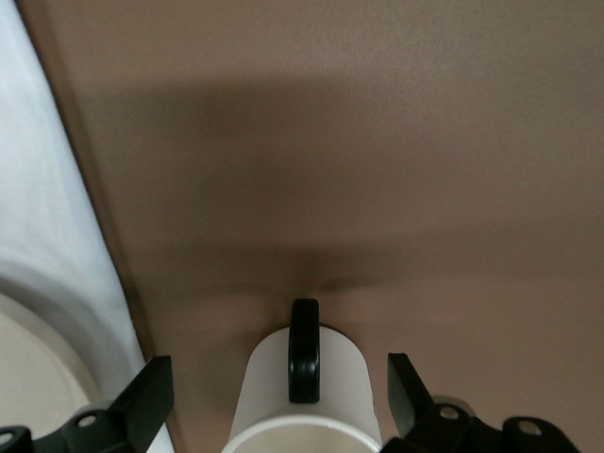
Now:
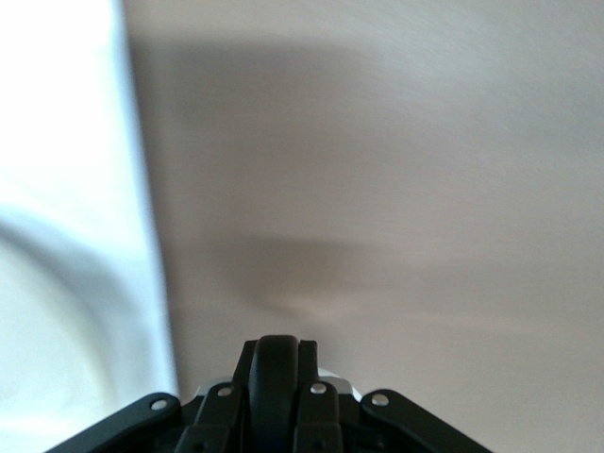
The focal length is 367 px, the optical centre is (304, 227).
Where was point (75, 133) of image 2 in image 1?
[30, 190]
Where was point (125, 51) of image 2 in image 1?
[57, 118]
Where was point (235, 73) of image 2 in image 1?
[148, 121]
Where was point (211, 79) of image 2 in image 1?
[130, 129]
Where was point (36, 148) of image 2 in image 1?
[1, 207]
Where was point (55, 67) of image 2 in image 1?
[5, 139]
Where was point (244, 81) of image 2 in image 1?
[157, 126]
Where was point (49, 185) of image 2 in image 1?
[17, 236]
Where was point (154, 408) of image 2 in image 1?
on the gripper
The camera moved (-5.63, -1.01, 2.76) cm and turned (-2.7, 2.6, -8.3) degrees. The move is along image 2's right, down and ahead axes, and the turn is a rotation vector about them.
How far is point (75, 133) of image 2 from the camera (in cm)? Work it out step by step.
In image 1: (30, 190)
Lens distortion: small
Without the rotation = (30, 190) rotated by (2.7, -2.6, 8.3) degrees = (11, 129)
Disparity in x = 11 − 75 = -64 px
Pixels from centre = 11 − 304 = -293 px
Depth = (focal length × move right − pixels from centre × move ahead) / disparity = (367 × (-5.63) − (-293) × 2.76) / (-64) = (-2066.21 − (-808.68)) / (-64) = -1257.53 / (-64) = 19.6 cm
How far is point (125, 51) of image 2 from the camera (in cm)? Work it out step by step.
In image 1: (57, 118)
Lens distortion: small
Without the rotation = (57, 118) rotated by (2.7, -2.6, 8.3) degrees = (48, 57)
Disparity in x = 48 − 125 = -77 px
Pixels from centre = 48 − 304 = -256 px
Depth = (focal length × move right − pixels from centre × move ahead) / disparity = (367 × (-5.63) − (-256) × 2.76) / (-77) = (-2066.21 − (-706.56)) / (-77) = -1359.65 / (-77) = 17.7 cm
